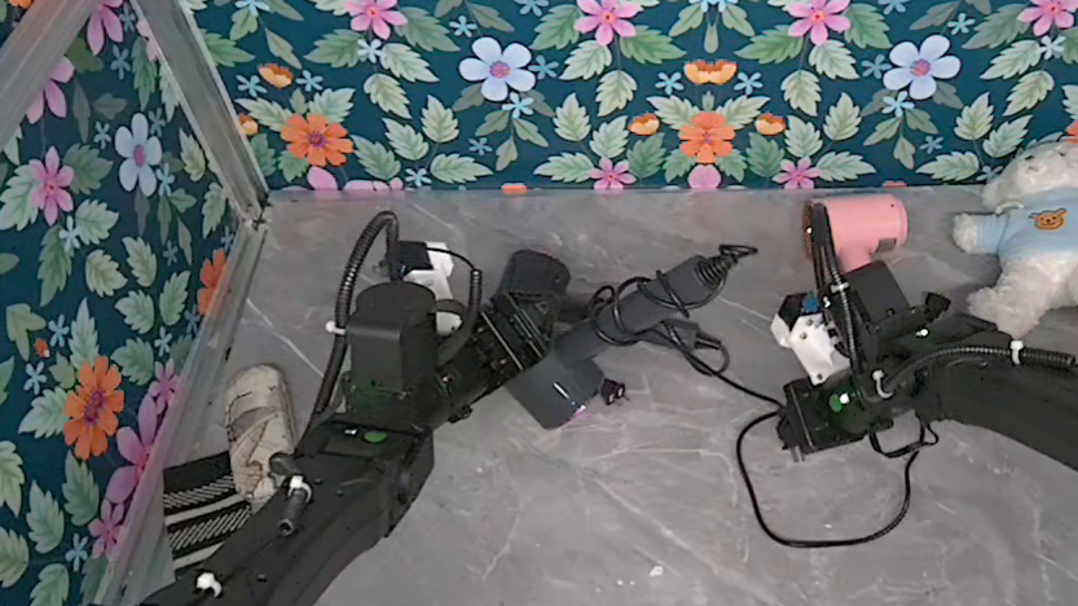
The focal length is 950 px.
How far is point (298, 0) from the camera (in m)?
1.044
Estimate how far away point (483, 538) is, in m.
0.941
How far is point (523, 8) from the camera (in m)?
1.057
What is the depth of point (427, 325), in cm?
68.5
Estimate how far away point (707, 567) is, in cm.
91.5
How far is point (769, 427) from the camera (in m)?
1.015
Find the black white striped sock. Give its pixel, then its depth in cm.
(189, 486), 96.2 cm
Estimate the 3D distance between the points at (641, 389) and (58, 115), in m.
0.631
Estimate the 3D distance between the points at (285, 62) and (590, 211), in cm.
40.1
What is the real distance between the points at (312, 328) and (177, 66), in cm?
33.0
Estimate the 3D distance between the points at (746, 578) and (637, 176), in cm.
54.7
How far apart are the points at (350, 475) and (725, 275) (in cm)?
32.1
